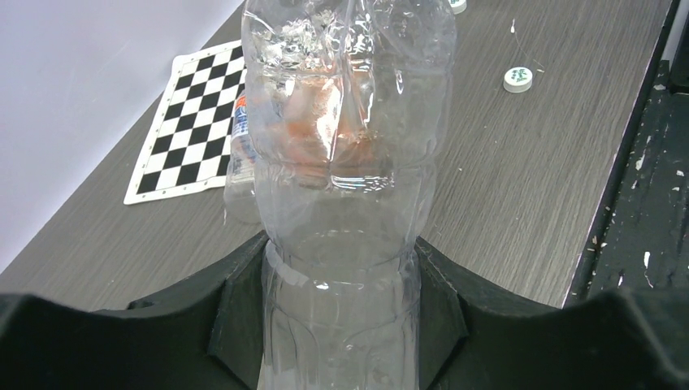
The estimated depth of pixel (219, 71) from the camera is 62.6 centimeters.
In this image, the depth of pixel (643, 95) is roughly 35.3 centimeters.
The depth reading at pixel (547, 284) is 29.6 centimeters.
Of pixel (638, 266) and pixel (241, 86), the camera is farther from pixel (241, 86).
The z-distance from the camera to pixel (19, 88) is 51.8 centimeters.
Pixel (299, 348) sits 11.8 centimeters from the camera.
